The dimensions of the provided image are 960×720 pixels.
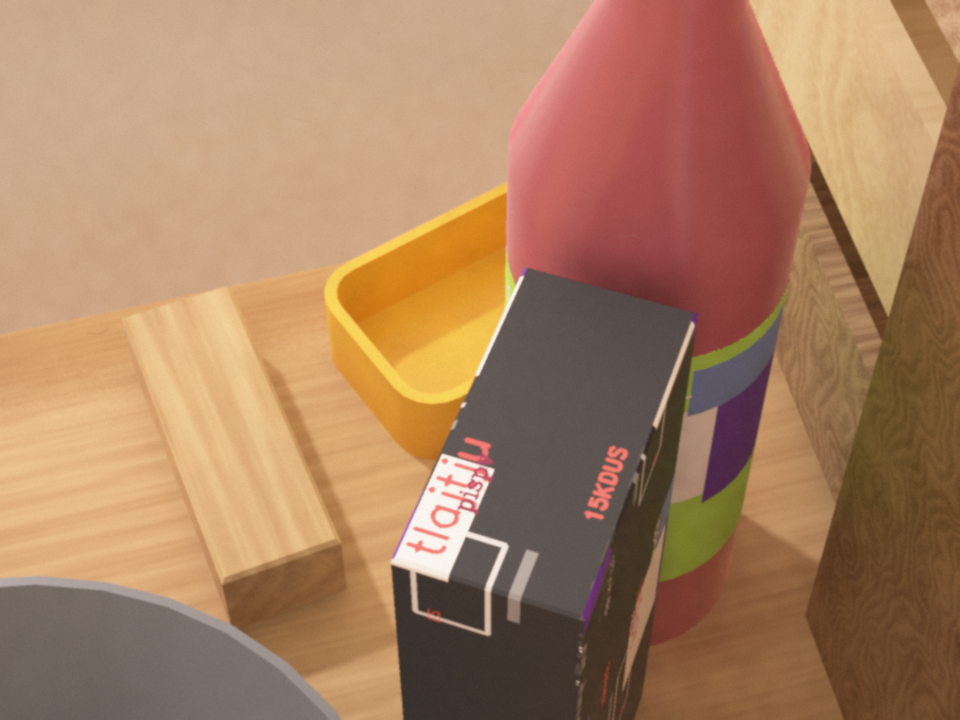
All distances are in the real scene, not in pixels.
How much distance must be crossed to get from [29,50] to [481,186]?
24.7cm

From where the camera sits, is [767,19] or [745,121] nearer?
[745,121]

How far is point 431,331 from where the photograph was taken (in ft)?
2.126

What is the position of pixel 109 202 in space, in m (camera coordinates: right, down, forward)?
(-0.176, -0.075, 0.849)

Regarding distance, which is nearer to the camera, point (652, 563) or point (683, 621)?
point (652, 563)

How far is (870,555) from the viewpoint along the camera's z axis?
504mm

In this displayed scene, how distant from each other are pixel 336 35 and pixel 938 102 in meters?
0.394

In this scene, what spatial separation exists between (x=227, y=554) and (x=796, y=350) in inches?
7.98

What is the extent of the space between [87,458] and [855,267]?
280 mm

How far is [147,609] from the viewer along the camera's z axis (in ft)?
1.744

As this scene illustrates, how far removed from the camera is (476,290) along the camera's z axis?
66.0 cm

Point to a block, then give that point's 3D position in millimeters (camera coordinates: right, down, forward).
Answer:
(234, 458), at (-80, 32, 579)

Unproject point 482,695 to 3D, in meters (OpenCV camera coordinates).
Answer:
(0.001, 0.076, 0.403)

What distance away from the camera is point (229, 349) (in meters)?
0.607

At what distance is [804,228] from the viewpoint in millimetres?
575

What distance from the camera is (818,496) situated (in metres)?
0.607

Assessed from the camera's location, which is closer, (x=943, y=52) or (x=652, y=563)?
(x=652, y=563)

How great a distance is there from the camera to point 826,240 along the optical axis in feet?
1.873
